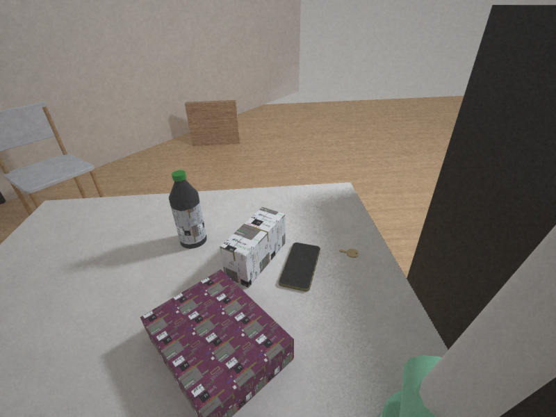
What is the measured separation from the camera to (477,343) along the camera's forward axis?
27.2 cm

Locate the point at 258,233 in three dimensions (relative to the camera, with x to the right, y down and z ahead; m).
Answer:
(-0.043, 0.054, 0.660)

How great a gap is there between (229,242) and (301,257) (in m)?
0.18

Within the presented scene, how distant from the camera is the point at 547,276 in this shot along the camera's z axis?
0.694 feet

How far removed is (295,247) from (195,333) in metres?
0.33

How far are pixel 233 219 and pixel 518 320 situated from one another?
27.64 inches

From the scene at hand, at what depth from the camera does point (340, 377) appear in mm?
493

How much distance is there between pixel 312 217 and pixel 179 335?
0.48m

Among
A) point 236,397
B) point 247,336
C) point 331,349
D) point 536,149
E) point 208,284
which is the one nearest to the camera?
point 236,397

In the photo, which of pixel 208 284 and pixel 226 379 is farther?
pixel 208 284

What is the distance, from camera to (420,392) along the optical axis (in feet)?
1.16

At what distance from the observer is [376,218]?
2.34m

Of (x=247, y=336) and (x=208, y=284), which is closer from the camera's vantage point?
(x=247, y=336)

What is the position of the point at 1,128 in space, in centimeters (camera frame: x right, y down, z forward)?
(-181.5, -52.7, 198.9)

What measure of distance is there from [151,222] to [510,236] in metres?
0.95

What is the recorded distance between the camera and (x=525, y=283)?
0.23 m

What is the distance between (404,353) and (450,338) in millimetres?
681

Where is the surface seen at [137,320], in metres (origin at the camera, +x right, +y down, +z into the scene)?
(-0.274, 0.219, 0.590)

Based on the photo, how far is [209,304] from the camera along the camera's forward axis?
0.55m

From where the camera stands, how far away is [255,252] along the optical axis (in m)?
0.64

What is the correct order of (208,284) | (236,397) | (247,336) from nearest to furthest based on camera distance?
(236,397) → (247,336) → (208,284)

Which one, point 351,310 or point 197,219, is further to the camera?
point 197,219

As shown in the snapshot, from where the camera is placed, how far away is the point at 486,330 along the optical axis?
0.26 metres
